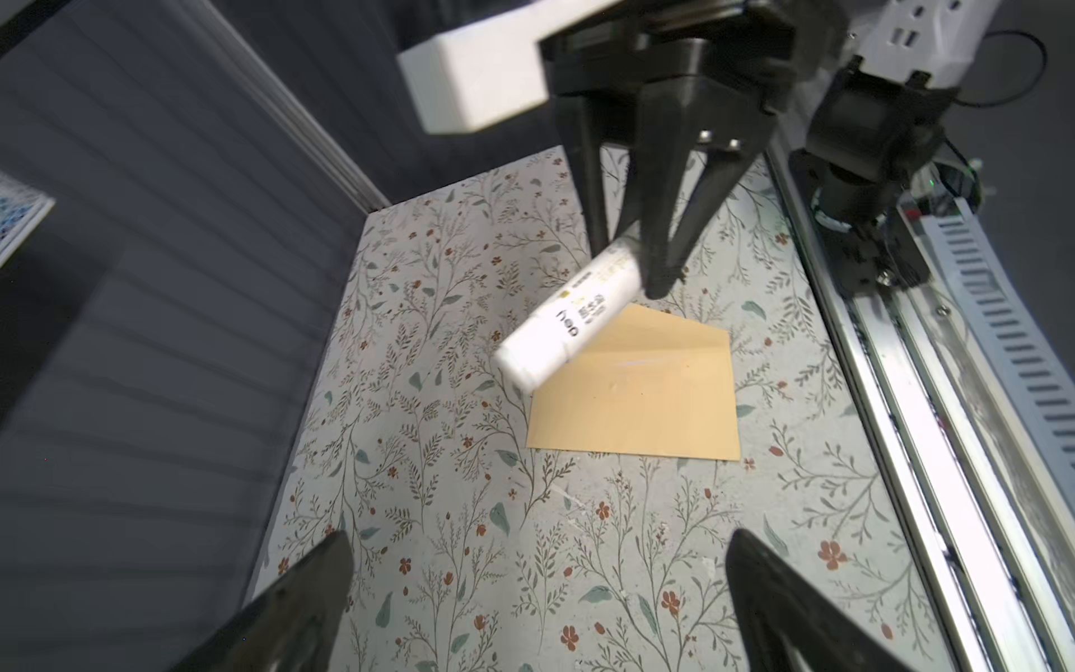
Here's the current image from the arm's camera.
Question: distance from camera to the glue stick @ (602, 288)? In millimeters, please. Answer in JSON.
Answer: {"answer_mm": 160}

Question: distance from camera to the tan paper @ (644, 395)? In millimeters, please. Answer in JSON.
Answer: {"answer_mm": 405}

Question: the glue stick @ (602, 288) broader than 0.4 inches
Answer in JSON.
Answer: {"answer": true}

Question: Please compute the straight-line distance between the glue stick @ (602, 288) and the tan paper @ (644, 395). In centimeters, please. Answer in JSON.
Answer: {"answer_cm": 27}

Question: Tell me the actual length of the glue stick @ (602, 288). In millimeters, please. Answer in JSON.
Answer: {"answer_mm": 74}

